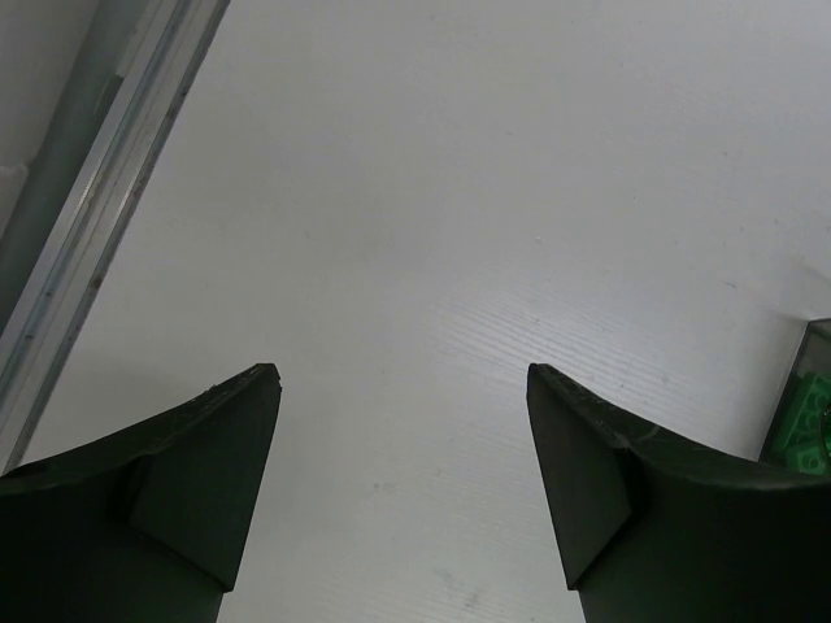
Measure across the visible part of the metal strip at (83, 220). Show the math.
Actual span: about 3.9 cm
Endpoints: (62, 211), (119, 238)
Apparent span = sqrt((119 - 62)^2 + (238 - 211)^2) = 63 px
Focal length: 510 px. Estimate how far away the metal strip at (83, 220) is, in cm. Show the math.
Distance from the camera = focal length * actual span / apparent span = 510 * 3.9 / 63 = 31.6 cm
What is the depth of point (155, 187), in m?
0.314
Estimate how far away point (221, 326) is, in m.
0.313
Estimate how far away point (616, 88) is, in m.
0.371
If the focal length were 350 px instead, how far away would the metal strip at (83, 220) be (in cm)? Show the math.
Distance from the camera = focal length * actual span / apparent span = 350 * 3.9 / 63 = 21.7 cm
